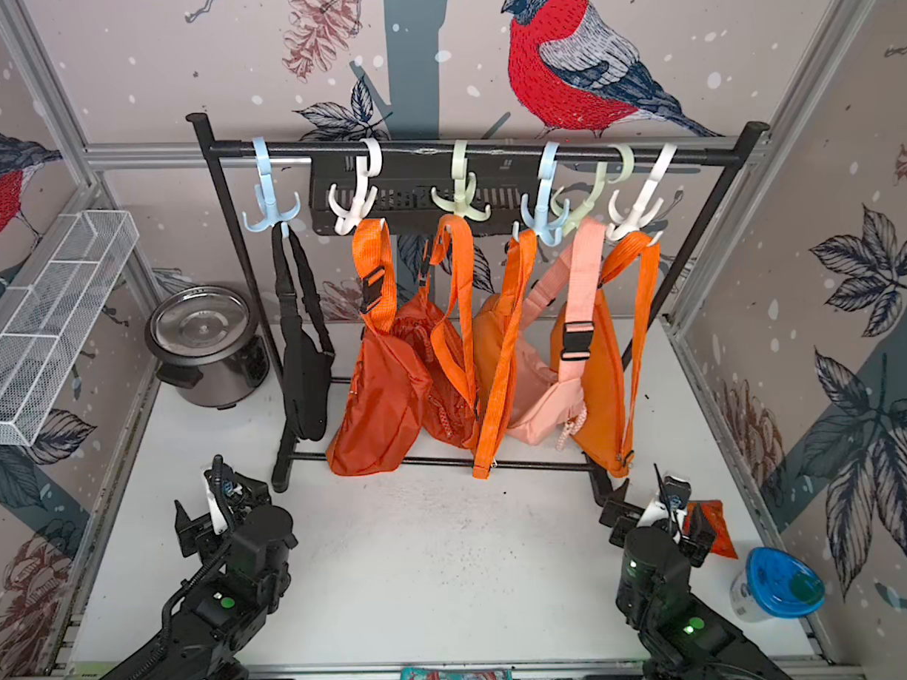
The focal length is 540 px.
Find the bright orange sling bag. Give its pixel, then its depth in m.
(606, 423), 0.899 m
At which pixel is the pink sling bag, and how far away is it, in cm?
(550, 409), 85.9 cm
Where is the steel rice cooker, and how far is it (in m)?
(210, 330), 1.022 m
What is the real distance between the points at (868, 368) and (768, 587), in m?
0.333
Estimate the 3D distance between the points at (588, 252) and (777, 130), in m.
0.504
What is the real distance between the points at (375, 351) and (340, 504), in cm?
29.3
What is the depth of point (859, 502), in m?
0.762
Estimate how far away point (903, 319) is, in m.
0.676
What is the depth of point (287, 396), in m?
0.843
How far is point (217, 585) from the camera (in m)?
0.640
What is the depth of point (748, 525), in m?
0.920
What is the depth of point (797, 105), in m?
0.873
